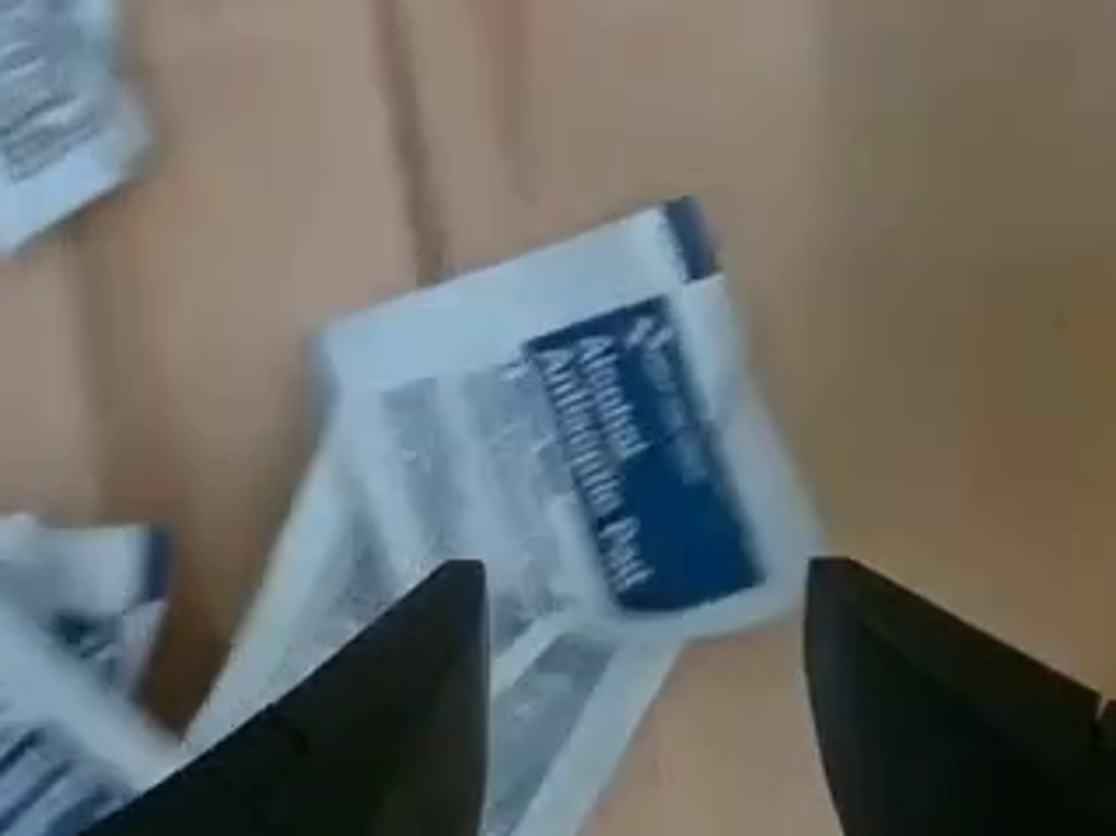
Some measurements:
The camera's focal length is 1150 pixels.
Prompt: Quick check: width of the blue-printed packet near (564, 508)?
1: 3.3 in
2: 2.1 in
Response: 2

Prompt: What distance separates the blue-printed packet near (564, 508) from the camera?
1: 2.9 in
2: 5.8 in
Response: 2

